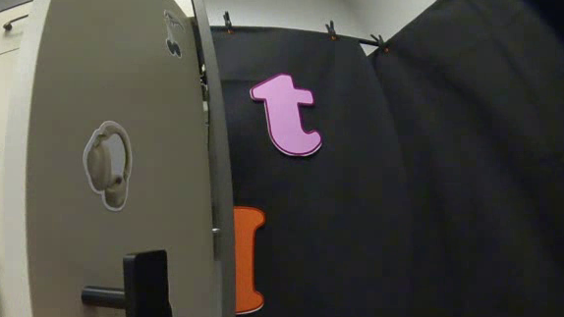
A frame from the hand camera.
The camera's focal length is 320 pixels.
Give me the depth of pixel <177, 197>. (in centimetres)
Looks like 24.5 centimetres.
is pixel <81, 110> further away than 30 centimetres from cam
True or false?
false
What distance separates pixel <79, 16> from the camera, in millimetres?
It's about 157 millimetres away.
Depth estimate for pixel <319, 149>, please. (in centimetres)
Around 91.1 centimetres.
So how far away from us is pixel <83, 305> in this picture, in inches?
About 4.3 inches from the camera.
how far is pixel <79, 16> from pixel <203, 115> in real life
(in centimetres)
21.0 centimetres
